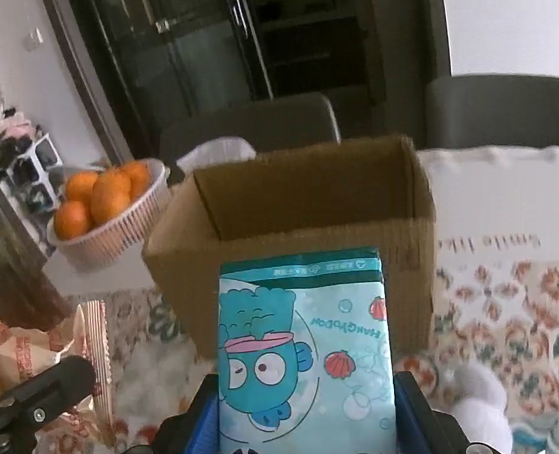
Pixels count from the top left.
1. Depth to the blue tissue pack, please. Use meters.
0.096
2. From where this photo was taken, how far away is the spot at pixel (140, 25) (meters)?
1.433
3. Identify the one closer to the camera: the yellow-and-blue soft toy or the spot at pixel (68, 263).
can't see any yellow-and-blue soft toy
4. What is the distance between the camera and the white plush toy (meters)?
0.226
